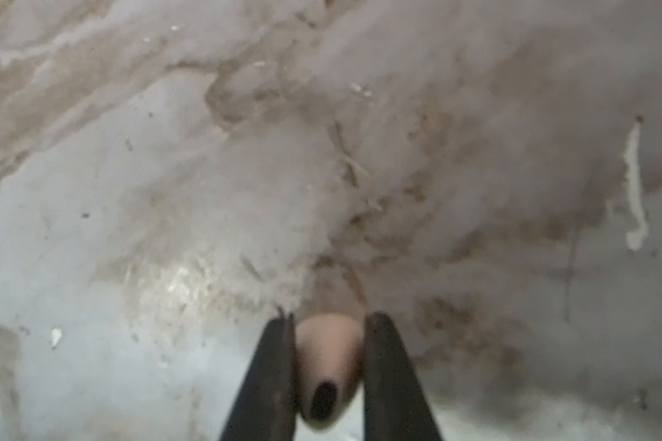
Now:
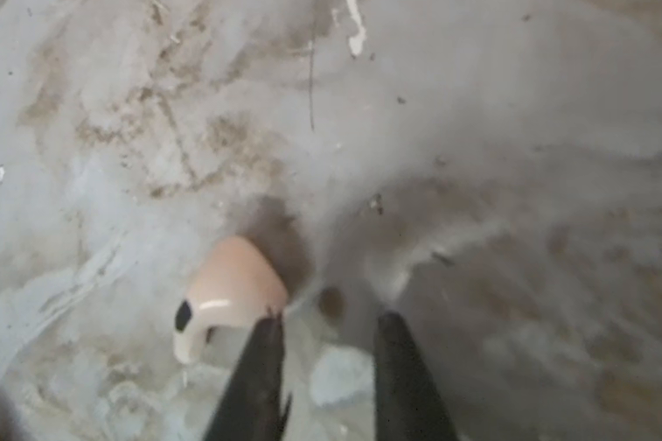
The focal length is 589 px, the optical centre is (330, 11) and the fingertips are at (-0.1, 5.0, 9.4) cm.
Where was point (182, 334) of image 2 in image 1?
out of view
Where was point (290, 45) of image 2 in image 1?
[546, 231]
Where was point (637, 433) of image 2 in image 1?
out of view
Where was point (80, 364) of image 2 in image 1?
out of view
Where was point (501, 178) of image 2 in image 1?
out of view
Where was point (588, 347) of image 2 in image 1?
out of view
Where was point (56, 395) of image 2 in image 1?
out of view
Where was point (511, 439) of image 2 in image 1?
out of view
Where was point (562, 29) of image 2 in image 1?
out of view
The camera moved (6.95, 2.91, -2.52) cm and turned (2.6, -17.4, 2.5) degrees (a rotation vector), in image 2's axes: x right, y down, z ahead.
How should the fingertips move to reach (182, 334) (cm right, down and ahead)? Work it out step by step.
Match in image 1: out of view, so can't triangulate
Estimated depth ≈ 11.0 cm
Right of the camera ≈ -2.8 cm
Down from the camera ≈ 5.6 cm
Offset = (right, down, depth) - fingertips = (-2.8, 5.6, 11.0) - (-0.1, 5.0, 9.4) = (-2.7, 0.6, 1.6) cm
Would the fingertips close on that exact spot? maybe
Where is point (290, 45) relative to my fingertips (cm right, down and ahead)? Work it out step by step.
Match in image 1: (546, 231)
Lens distortion: small
Without the rotation = (546, 231) rotated by (-2.6, 17.4, -2.5) degrees = (803, 291)
Shift in x = 803 - 290 = 513 px
Pixels from centre = 803 - 330 = 473 px
Depth = (focal length · move right - pixels from centre · move ahead) / shift = (589 · 6.95 - 473 · (-2.52)) / 513 = (4093.55 - (-1191.96)) / 513 = 5285.51 / 513 = 10.3 cm
Right of the camera = (x - centre x) · depth / focal length = (290 - 330) · 10.3 / 589 = -0.7 cm
Down from the camera = (y - centre y) · depth / focal length = (45 - 11) · 10.3 / 589 = 0.6 cm
Offset = (right, down, depth) - fingertips = (-0.7, 0.6, 10.3) - (-0.1, 5.0, 9.4) = (-0.6, -4.4, 0.9) cm
Would the fingertips close on that exact spot? no
